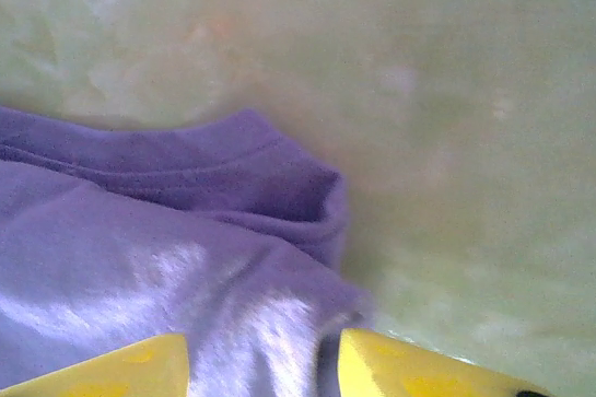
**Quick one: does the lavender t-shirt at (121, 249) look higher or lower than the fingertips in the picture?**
higher

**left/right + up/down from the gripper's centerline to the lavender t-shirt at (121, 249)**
3.8cm to the left; 0.7cm up

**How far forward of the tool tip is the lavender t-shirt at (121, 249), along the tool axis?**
2.9cm

